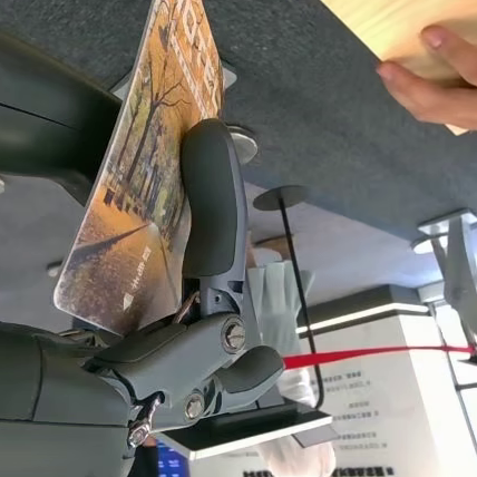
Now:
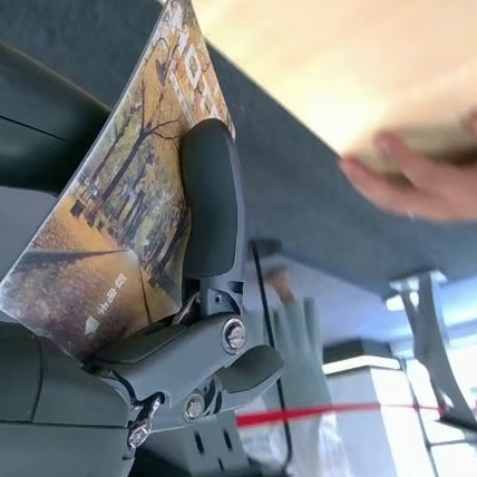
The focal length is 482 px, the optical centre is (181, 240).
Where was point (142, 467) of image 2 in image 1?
hidden
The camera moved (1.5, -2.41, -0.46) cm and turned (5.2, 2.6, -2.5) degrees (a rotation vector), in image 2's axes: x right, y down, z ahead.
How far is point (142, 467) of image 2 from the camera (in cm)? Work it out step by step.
Match in image 1: hidden, so can't triangulate
Depth by eye ≈ 100.8 cm
